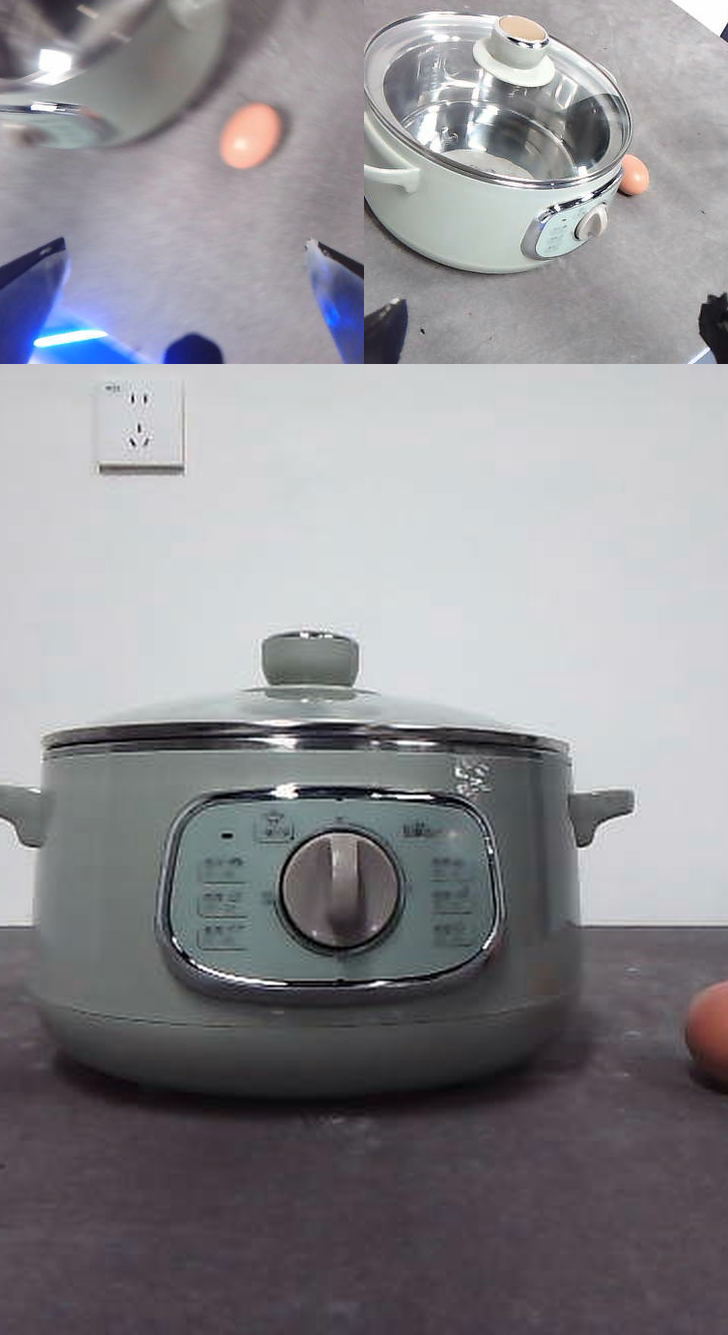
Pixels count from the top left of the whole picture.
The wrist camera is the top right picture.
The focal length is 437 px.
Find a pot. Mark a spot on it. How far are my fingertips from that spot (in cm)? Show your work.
Where the fingertips would meet: at (556, 312), depth ≈ 13.3 cm
Pot: at (472, 194), depth ≈ 32.5 cm
Forward = object depth - fingertip depth = 32.5 - 13.3 = 19.2 cm
Right of the fingertips ≈ -6.2 cm
Down from the fingertips ≈ -4.8 cm
Straight-line distance = sqrt(forward^2 + right^2 + down^2) = sqrt(19.2^2 + (-6.2)^2 + (-4.8)^2) = 20.7 cm
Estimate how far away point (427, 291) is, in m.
0.394
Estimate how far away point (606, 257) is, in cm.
48.5
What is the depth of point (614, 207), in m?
0.542
